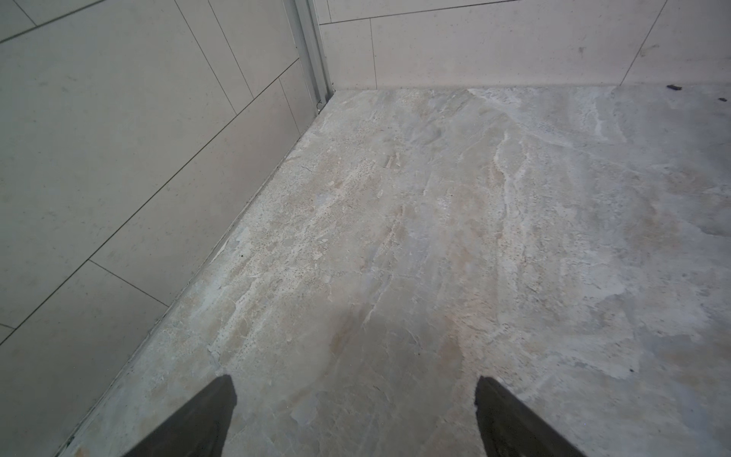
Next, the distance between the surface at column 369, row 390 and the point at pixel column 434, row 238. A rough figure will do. ~4in
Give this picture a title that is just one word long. Emptiness
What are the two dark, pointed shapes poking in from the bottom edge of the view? They are the fingers of my gripper.
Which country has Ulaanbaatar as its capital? Mongolia
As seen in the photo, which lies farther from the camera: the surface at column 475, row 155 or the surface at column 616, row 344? the surface at column 475, row 155
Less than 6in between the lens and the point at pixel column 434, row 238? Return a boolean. false
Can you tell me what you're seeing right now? I see a mostly bare, mottled grey and beige stone-look surface that meets pale panelled walls at a corner, with the two dark tips of my gripper at the bottom.
